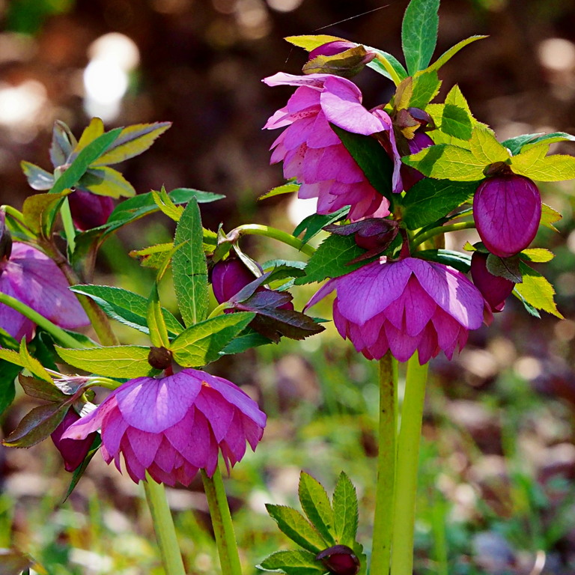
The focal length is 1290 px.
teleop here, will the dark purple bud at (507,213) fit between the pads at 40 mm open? Yes.
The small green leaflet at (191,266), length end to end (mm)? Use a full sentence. The real-world length of the small green leaflet at (191,266) comes to approximately 39 mm.
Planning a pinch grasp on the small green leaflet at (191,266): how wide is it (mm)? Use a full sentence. To fit around the small green leaflet at (191,266), the fingers should spread 10 mm.
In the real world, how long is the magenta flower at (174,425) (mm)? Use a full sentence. Physically, the magenta flower at (174,425) is about 60 mm in length.
